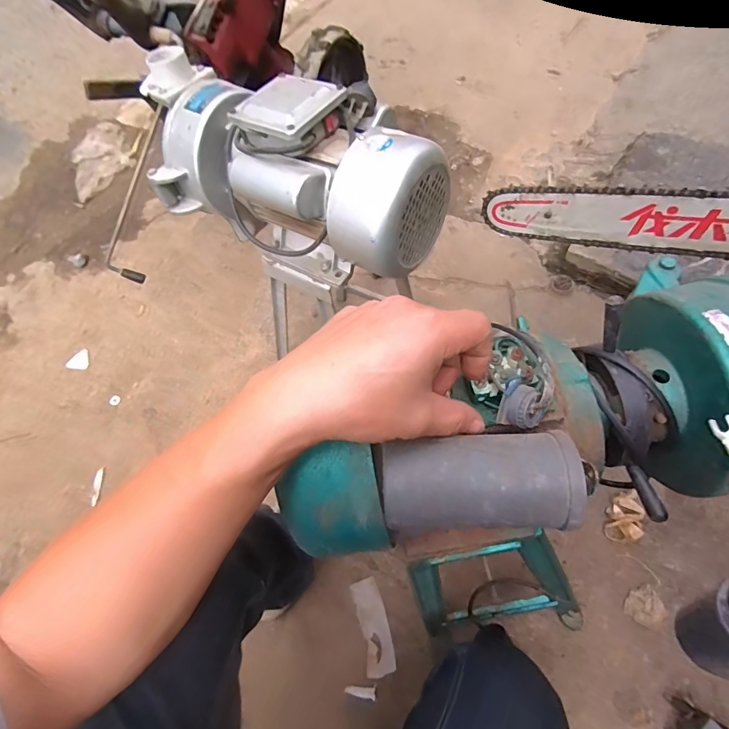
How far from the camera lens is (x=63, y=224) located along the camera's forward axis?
1.19 metres

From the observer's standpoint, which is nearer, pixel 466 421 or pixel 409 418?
pixel 409 418

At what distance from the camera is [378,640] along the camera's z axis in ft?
2.18

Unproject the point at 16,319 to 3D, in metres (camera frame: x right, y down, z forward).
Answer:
(-0.889, -0.114, 1.072)

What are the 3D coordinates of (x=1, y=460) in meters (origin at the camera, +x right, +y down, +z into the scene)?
(-0.798, 0.211, 0.923)

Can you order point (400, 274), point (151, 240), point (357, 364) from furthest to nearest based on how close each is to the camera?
point (151, 240) > point (400, 274) > point (357, 364)

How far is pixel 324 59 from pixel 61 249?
34.12 inches

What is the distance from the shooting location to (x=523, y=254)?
3.317 feet

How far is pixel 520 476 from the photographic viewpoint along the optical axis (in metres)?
0.23

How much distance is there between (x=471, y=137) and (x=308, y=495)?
1279 mm

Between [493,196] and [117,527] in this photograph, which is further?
[493,196]

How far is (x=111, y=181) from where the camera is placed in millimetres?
1252

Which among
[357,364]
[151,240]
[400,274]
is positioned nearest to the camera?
[357,364]

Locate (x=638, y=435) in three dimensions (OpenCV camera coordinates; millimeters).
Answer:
(206, 53, 316)

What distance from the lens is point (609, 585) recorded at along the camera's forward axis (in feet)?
2.11

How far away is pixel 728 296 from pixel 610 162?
1.03 m

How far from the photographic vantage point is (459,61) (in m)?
1.40

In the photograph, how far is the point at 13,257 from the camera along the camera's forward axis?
3.765 feet

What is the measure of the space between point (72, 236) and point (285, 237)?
2.998ft

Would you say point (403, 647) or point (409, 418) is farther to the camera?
point (403, 647)

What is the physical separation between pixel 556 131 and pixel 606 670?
51.37 inches

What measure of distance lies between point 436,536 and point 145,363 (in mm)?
826

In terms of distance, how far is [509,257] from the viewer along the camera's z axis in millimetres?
1010
